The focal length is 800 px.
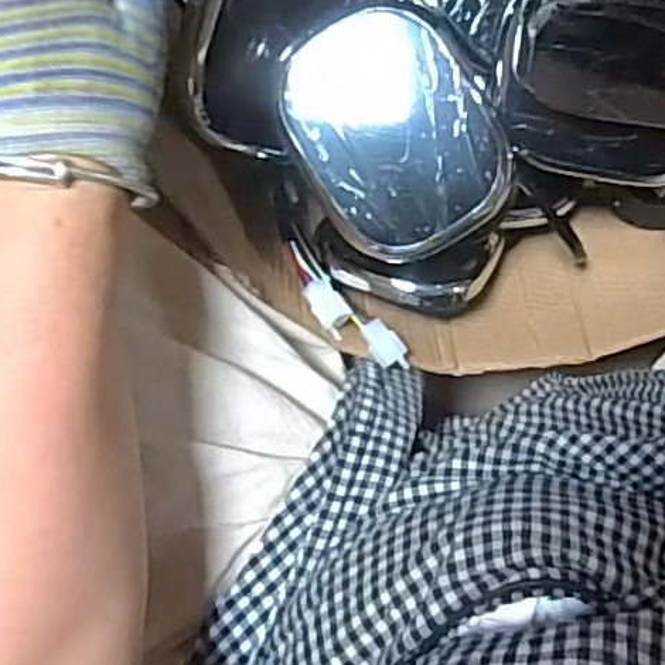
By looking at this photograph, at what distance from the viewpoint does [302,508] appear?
440mm

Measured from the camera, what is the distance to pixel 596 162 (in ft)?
1.573

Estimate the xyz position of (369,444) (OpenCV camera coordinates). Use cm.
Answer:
(2.4, 6.5, 46.6)

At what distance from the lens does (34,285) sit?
322mm

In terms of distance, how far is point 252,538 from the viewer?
436 mm

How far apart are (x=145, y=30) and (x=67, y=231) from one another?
0.086m

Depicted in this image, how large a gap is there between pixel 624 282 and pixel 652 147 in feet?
0.414

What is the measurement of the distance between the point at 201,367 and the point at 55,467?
12.4 centimetres

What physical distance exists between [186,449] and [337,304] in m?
0.139

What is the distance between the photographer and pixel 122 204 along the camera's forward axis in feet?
1.130

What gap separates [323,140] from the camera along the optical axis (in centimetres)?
47.8

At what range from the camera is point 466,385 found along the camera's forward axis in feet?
2.682

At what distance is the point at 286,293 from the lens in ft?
1.712

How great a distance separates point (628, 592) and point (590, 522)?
3.4cm

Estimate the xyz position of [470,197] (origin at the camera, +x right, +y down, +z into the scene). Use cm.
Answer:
(8.3, -7.9, 46.9)

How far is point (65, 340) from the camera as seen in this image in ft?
1.071

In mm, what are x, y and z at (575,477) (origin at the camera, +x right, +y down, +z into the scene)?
(127, 76, 400)

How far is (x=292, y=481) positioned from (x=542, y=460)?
0.134 meters
